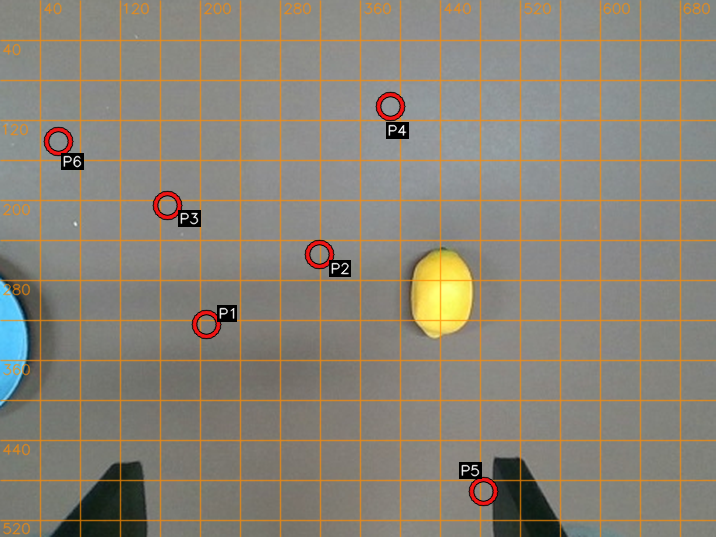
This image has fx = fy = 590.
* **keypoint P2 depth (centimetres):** 64
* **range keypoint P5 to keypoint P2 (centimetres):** 32
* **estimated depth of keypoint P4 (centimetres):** 61
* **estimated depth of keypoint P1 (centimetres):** 65
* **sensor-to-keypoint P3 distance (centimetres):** 63
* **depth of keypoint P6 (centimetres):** 63
